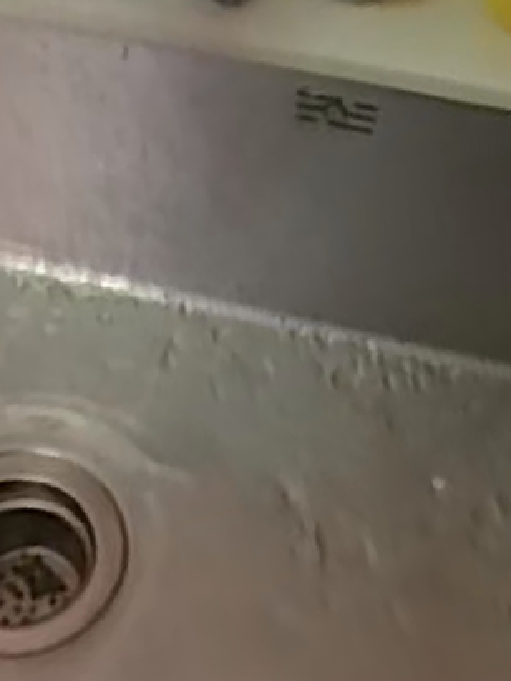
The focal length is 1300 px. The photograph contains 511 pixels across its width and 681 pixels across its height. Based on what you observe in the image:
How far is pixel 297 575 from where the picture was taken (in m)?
0.673

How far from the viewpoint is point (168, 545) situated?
68.7 centimetres

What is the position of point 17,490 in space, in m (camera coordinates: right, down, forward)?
(-0.126, 0.078, 0.702)

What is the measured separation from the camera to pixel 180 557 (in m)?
0.683

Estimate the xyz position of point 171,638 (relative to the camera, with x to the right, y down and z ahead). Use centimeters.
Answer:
(-4.1, 14.2, 65.6)

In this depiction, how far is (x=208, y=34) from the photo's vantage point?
1.949 feet

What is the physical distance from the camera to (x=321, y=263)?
0.731 m

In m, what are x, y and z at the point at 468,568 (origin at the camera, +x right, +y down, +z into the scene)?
(0.106, 0.112, 0.676)

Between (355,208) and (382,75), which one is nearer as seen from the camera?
(382,75)

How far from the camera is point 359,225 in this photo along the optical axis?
2.306ft

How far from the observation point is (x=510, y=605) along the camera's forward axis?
653mm

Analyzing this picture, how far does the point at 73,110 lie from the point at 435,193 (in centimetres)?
19.5

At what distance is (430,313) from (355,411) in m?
0.091

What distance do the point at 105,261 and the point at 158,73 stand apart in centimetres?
15.4

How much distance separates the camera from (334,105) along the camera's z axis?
2.016ft

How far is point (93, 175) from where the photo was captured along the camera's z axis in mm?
691

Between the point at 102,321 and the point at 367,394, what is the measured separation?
0.154 metres

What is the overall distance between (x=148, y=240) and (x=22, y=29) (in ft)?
0.470

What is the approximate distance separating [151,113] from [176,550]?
0.223m

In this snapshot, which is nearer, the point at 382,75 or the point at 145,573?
the point at 382,75

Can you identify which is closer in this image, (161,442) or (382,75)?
(382,75)
